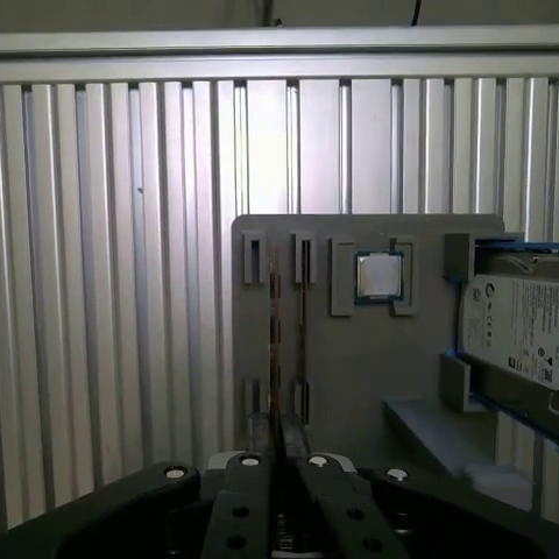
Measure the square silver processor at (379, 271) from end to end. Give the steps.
Actual span ≈ 3.3 cm
Edge pixels: (379, 253), (379, 298)
Span in pixels = 298 − 253 = 45 px
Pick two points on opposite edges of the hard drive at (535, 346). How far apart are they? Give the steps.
Actual span ≈ 10.5 cm
Edge pixels: (535, 243), (535, 426)
Span in pixels = 426 − 243 = 183 px
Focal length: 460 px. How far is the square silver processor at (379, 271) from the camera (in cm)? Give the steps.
Depth = focal length × actual span ÷ span in pixels = 460 × 3.3 ÷ 45 = 33.7 cm
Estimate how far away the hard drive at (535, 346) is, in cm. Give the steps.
Depth = focal length × actual span ÷ span in pixels = 460 × 10.5 ÷ 183 = 26.4 cm
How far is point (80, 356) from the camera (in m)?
0.356
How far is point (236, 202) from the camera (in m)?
0.348
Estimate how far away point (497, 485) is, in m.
0.220
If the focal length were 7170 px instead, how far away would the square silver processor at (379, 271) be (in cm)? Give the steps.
Depth = focal length × actual span ÷ span in pixels = 7170 × 3.3 ÷ 45 = 525.8 cm
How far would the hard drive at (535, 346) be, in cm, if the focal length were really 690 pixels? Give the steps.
Depth = focal length × actual span ÷ span in pixels = 690 × 10.5 ÷ 183 = 39.6 cm
